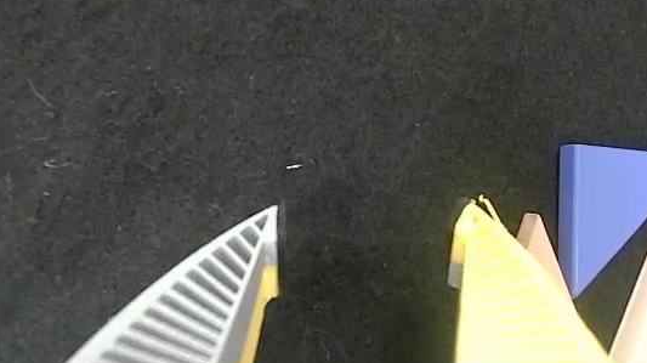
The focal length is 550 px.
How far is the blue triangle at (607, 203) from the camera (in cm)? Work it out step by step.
Real span ≈ 3.2 cm
Edge pixels: (559, 161), (637, 230)
Span in pixels = √((637 - 559)² + (230 - 161)²) = 104 px
Distance from the camera = focal length × real span / span in pixels = 550 × 3.2 / 104 = 16.9 cm
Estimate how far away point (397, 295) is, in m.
0.16
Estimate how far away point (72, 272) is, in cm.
14.2
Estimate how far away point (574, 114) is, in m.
0.18
